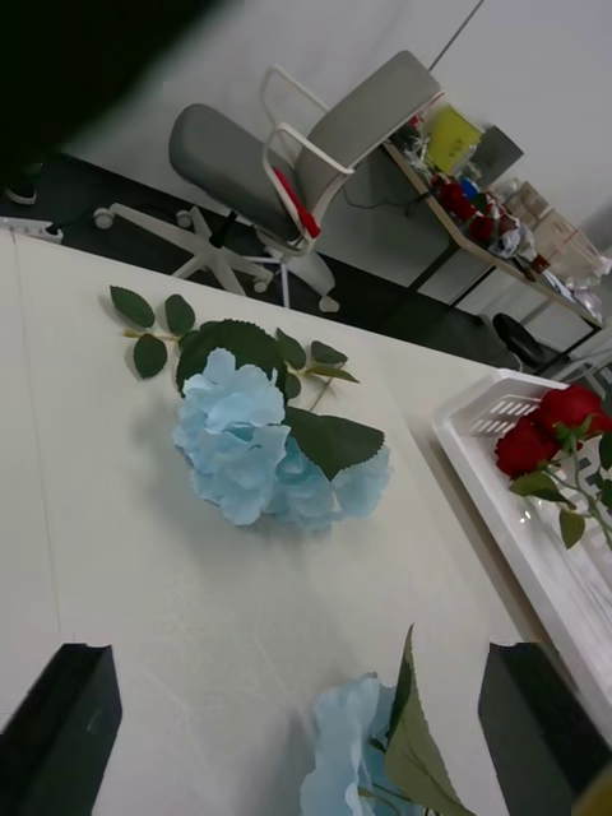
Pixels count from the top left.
The white tray at (574, 599) or the fluffy pale blue flower at (343, 755), farther from camera?
=> The white tray
What size is the dark leaf at (128, 304) along its longest edge in mm?
=> Approximately 45 mm
Straight-line distance, the dark leaf at (128, 304) to the white tray at (574, 599) in mm?
=> Approximately 594 mm
